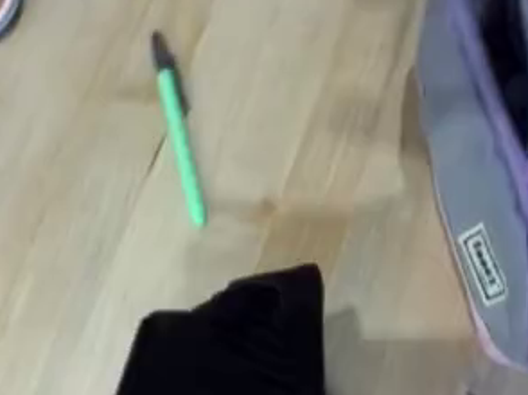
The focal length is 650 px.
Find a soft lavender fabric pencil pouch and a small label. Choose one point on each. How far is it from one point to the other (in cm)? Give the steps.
Soft lavender fabric pencil pouch: pixel (478, 88), depth ≈ 29.9 cm
Small label: pixel (475, 237), depth ≈ 31.5 cm
Offset across the image ≈ 6.8 cm
Depth offset = 31.5 - 29.9 = 1.6 cm
Distance = √(offset across the image² + depth offset²) = √(6.8² + 1.6²) = 7.0 cm
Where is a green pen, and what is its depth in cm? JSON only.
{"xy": [164, 60], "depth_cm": 44.1}
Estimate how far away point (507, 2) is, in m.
0.340
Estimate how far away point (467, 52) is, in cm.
30.2
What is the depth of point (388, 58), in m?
0.430
